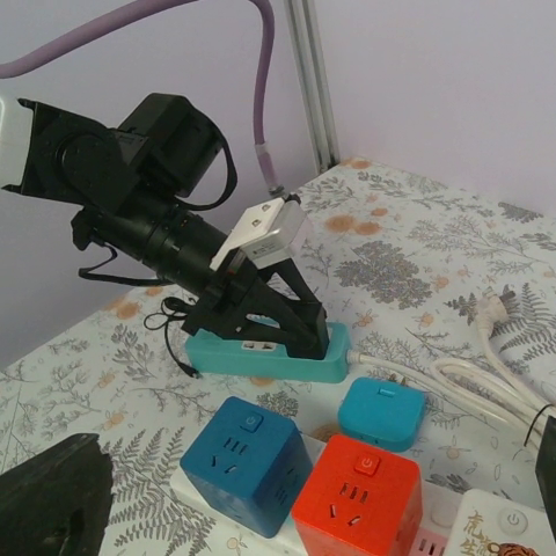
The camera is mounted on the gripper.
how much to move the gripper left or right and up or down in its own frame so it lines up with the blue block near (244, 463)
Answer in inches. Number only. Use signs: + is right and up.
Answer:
[-2.2, -6.4]
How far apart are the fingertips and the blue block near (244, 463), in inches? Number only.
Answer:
9.2
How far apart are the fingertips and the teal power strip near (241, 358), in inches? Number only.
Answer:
15.0
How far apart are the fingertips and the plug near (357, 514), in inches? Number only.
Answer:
8.0
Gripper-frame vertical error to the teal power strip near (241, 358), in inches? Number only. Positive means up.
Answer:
-7.6
